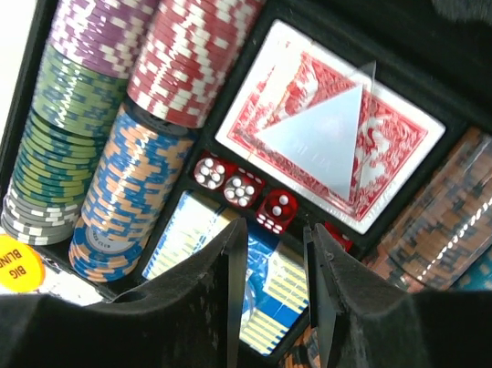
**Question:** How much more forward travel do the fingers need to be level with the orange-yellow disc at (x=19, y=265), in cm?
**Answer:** 4.5 cm forward.

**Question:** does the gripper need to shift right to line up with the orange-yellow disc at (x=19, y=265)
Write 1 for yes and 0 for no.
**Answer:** 0

